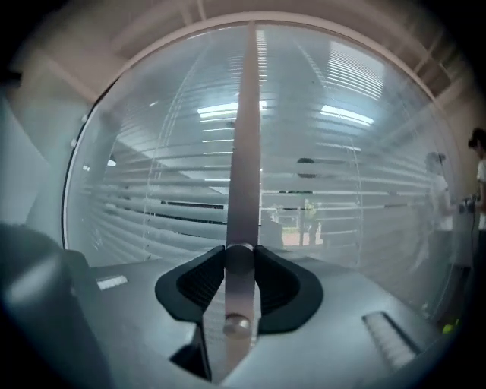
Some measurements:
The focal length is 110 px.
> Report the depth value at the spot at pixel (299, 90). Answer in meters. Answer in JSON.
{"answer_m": 0.165}
